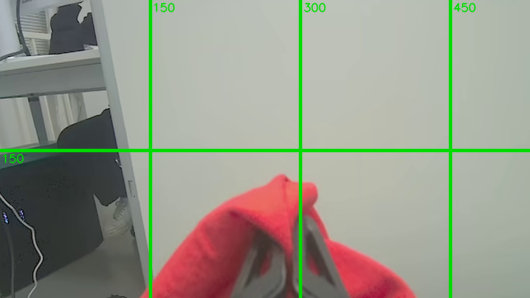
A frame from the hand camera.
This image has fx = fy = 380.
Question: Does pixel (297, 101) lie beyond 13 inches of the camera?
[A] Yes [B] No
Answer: A

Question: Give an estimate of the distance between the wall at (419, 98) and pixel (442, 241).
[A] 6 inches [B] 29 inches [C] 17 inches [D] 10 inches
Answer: D

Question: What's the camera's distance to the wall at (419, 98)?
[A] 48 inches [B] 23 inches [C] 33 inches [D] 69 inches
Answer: B

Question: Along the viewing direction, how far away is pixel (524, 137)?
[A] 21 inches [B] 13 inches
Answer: A

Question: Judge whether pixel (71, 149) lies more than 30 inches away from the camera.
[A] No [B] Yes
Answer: B

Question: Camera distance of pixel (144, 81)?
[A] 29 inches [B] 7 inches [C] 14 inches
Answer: A

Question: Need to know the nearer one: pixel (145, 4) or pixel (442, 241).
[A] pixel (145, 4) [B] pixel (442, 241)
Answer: B

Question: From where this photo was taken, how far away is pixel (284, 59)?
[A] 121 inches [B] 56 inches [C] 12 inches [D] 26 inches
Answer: D

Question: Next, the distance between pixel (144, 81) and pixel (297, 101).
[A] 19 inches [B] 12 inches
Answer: B

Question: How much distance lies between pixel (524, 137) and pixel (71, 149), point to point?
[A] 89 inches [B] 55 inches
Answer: B

